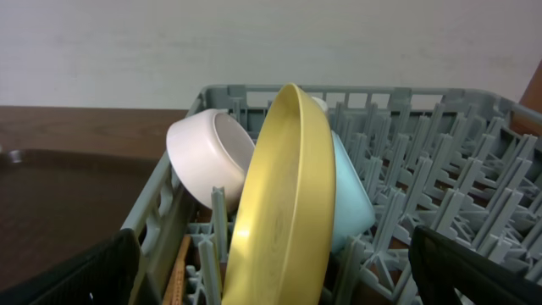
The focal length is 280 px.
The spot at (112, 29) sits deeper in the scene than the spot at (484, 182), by 0.16 metres.
